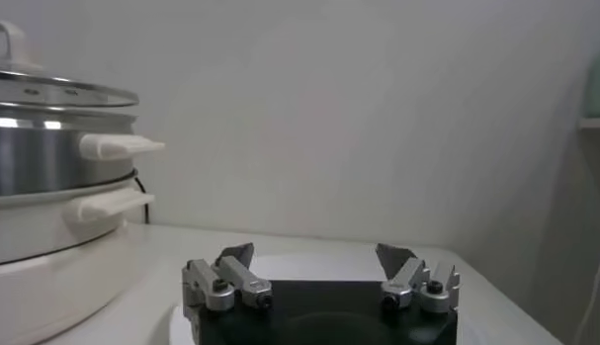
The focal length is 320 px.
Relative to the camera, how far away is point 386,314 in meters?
0.138

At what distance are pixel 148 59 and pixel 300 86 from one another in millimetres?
308

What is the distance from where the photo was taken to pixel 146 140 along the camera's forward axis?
0.358 meters

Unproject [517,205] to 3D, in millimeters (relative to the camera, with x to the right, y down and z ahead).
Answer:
(441, 66, 648)

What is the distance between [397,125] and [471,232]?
10.71 inches

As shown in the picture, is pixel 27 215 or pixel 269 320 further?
pixel 27 215

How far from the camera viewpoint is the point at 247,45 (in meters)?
0.625

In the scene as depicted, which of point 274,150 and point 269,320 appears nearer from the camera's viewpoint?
point 269,320

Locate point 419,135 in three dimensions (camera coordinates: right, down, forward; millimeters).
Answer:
(235, -72, 635)

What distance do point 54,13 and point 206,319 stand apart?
0.772 metres

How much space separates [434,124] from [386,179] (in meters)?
0.141

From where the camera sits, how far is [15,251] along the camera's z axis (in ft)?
0.884

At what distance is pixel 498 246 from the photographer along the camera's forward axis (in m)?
0.663

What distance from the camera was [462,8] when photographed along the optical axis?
59.7cm

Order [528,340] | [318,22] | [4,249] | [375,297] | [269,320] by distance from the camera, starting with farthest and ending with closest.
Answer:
1. [318,22]
2. [528,340]
3. [4,249]
4. [375,297]
5. [269,320]

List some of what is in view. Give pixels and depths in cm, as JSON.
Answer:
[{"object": "steamer", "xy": [41, 179], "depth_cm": 27.3}]

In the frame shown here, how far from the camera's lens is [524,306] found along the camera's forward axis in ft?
2.233

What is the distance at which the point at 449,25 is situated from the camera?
0.602 meters
